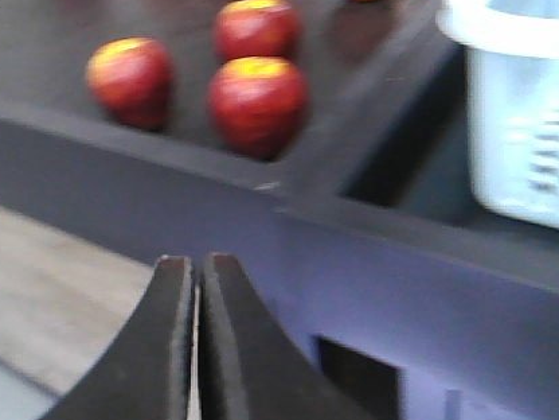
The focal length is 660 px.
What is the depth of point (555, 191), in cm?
39.3
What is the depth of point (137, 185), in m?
0.48
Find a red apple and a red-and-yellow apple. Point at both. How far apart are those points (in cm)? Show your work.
Red apple: pixel (258, 93), depth: about 49.8 cm
Red-and-yellow apple: pixel (258, 26), depth: about 59.6 cm
Difference across the image: about 6.8 cm
Depth difference = 59.6 - 49.8 = 9.8 cm
Straight-line distance = sqrt(difference across the image^2 + depth difference^2) = sqrt(6.8^2 + 9.8^2) = 11.9 cm
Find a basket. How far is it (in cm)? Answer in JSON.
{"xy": [534, 6], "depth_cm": 48.5}
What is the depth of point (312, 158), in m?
0.42
